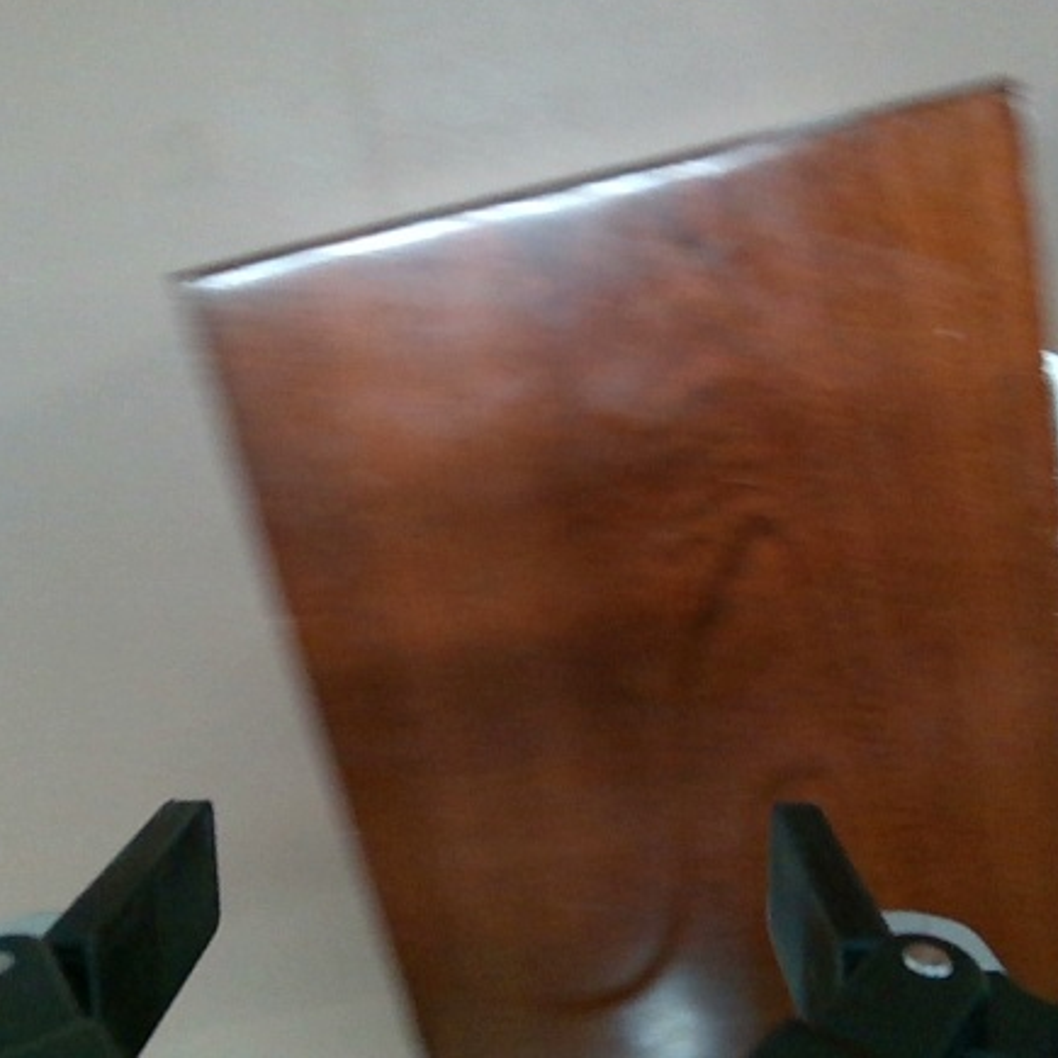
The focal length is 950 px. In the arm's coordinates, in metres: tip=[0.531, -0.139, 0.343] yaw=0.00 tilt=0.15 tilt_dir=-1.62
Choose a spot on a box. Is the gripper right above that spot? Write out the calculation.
Box: pixel (689, 618)
Spot straight below the gripper: (519, 575)
Error right in the image ≈ 0.054 m
Error up in the image ≈ -0.016 m
Image right, in the arm's axes = (cos(yaw), sin(yaw)) = (cos(0.00), sin(0.00)) = (1.000, 0.000)
Image up, in the arm's axes = (-sin(yaw), cos(yaw)) = (0.000, 1.000)
Move = error right × image right + error up × image up = 0.054 × (1.000, 0.000) + (-0.016) × (0.000, 1.000) = (0.054, -0.016) m
New position = tip + move = (0.531, -0.139) + (0.054, -0.016) = (0.585, -0.155) m
Length of the move = √(0.054² + (-0.016)²) = 0.056 m
Lined up (within 0.02 m)? 0.056 ≥ 0.02, so no
